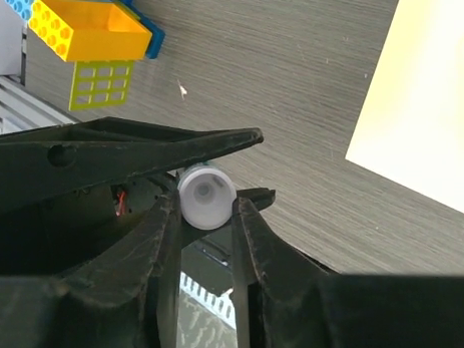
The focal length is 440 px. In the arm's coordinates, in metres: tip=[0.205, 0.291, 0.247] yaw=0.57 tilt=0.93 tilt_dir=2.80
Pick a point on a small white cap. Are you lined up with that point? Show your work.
Small white cap: pixel (207, 191)
Going straight down, the gripper lands at: (207, 206)
Error right in the image: about 0.002 m
Error up in the image: about 0.006 m
Image right, in the arm's axes = (cos(yaw), sin(yaw)) = (cos(0.57), sin(0.57)) = (0.842, 0.540)
Image up, in the arm's axes = (-sin(yaw), cos(yaw)) = (-0.540, 0.842)
Move = error right * image right + error up * image up = 0.002 * (0.842, 0.540) + 0.006 * (-0.540, 0.842) = (-0.002, 0.006) m
Target = tip + move = (0.205, 0.291) + (-0.002, 0.006) = (0.203, 0.297) m
Length of the move = sqrt((-0.002)^2 + 0.006^2) = 0.006 m
Lined up (within 0.02 m)? 0.006 < 0.02, so yes
